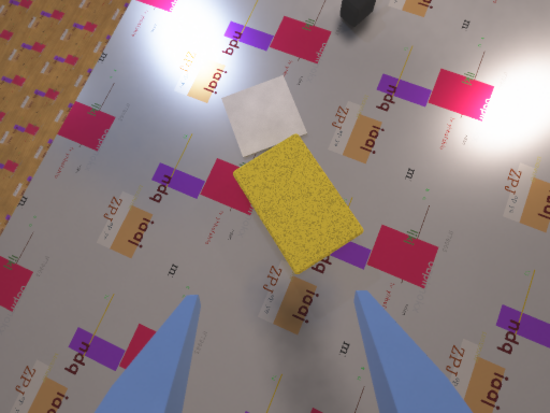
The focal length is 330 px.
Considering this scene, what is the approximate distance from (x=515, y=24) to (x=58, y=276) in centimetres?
55.3

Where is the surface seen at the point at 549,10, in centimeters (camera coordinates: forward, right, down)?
(36.2, 29.9, -21.4)

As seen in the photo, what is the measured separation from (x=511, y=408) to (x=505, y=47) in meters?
0.356

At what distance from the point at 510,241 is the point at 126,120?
414mm

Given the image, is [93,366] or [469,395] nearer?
[469,395]

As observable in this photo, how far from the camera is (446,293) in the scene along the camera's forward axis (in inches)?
12.41

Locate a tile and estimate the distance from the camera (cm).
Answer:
(263, 115), 35.5 cm

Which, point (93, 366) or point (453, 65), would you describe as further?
point (453, 65)

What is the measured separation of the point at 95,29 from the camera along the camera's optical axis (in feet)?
4.452

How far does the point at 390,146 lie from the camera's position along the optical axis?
1.129ft

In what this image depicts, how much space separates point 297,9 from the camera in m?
0.379

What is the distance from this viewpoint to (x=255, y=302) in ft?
1.061

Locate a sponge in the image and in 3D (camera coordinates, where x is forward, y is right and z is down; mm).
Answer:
(298, 203), at (300, 21, -2)

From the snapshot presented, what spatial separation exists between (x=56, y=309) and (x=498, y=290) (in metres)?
0.431

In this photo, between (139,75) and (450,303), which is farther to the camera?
(139,75)

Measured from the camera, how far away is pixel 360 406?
11.88 inches

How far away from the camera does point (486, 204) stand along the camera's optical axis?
0.328m

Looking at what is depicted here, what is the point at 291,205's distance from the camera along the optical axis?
30.0 cm

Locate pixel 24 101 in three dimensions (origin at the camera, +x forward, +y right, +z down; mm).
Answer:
(1315, -993, -415)
